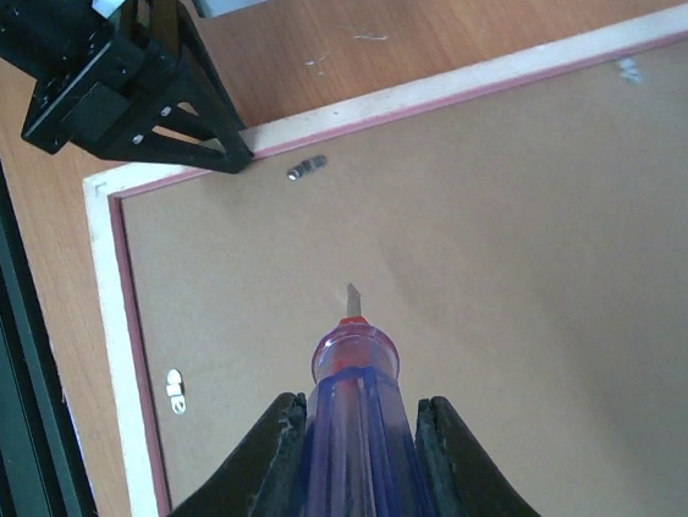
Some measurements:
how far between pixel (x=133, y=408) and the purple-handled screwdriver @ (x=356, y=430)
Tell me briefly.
Around 232 mm, point to point.
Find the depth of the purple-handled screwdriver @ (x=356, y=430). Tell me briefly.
Close to 79 mm.
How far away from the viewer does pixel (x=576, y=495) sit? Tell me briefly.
It's roughly 243 mm from the lens.
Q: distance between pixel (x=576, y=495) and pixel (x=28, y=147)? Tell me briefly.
Looks like 388 mm.
